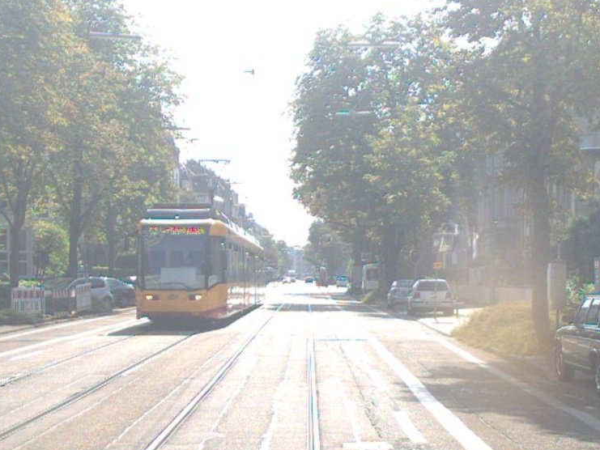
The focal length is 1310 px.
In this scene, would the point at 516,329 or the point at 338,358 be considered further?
the point at 516,329

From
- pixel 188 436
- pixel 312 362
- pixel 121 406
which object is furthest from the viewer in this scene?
pixel 312 362

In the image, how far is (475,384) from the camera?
18.7 m

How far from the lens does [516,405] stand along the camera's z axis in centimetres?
1562

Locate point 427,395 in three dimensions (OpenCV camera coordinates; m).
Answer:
(1.65, 2.09, 16.72)

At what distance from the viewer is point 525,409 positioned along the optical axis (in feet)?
49.5

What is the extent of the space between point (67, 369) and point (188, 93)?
47846 mm

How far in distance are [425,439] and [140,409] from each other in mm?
3709

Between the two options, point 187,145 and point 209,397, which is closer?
point 209,397

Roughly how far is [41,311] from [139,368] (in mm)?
25351

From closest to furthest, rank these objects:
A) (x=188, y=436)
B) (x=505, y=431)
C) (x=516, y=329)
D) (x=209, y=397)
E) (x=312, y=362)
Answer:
(x=188, y=436) → (x=505, y=431) → (x=209, y=397) → (x=312, y=362) → (x=516, y=329)

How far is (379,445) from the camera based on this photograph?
11.6 metres

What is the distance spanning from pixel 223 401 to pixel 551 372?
321 inches

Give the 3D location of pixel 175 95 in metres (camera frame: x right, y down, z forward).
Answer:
(-6.28, -6.19, 66.73)

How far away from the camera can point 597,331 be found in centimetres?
1873

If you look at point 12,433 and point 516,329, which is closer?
point 12,433

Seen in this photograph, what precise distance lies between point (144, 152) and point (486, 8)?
138ft

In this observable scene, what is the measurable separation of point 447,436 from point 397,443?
0.79 meters

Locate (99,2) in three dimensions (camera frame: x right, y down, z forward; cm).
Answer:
(-993, -1052, 6595)

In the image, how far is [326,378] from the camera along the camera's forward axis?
62.0 feet

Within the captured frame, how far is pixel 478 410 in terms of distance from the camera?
49.8ft

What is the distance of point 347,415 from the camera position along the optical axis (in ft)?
45.7

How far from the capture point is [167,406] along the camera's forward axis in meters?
14.9
